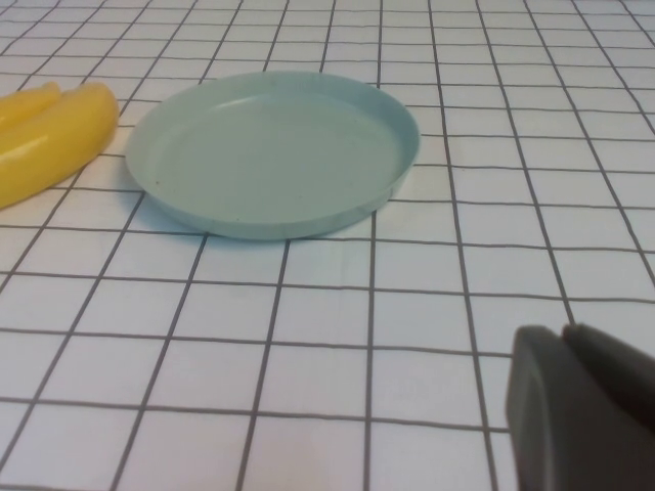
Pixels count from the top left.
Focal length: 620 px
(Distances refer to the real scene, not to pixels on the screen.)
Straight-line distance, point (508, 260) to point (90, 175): twenty-seven centimetres.
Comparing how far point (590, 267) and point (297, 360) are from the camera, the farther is point (590, 267).
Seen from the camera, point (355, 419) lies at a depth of twenty-seven centimetres.
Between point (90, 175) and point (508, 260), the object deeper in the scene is point (90, 175).
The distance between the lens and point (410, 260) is thirty-five centimetres.
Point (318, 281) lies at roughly thirty-four centimetres from the camera.
